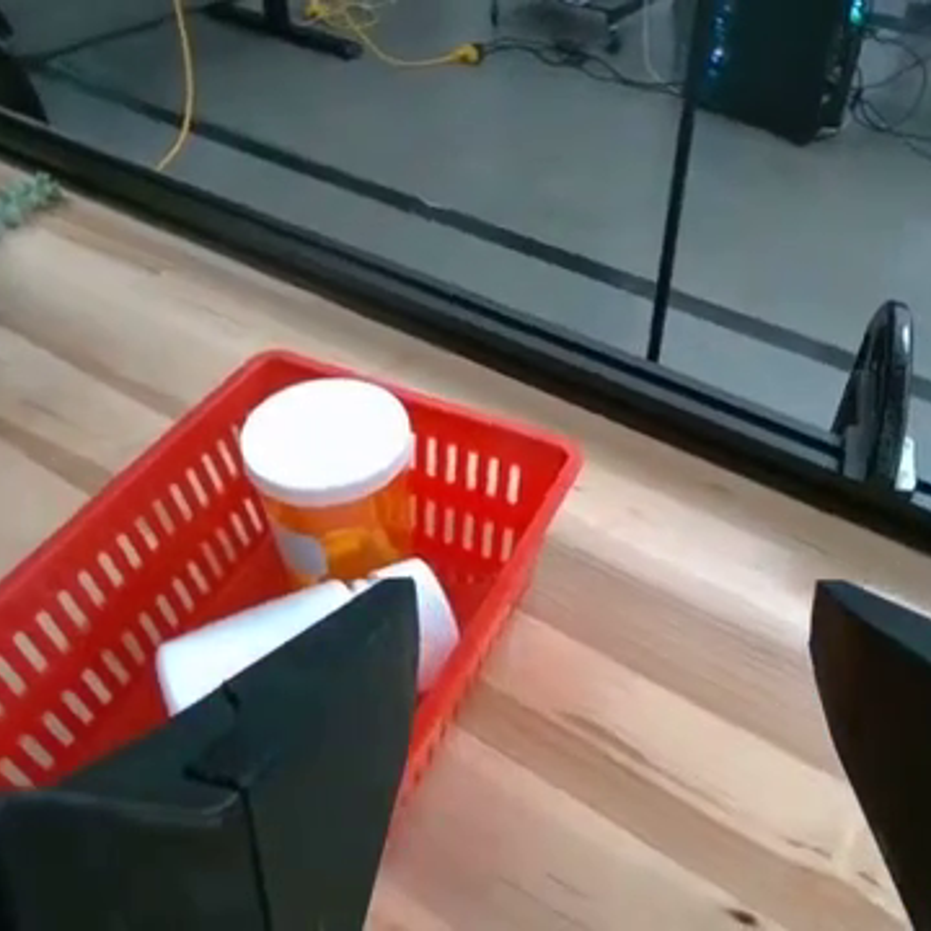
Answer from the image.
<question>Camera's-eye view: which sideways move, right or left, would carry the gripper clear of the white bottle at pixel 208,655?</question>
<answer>Right</answer>
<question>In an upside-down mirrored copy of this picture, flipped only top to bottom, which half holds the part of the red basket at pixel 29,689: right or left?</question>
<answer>Left</answer>
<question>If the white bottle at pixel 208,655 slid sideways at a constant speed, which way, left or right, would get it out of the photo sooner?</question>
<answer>Left</answer>
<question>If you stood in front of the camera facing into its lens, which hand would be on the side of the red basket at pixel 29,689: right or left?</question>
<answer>Right</answer>
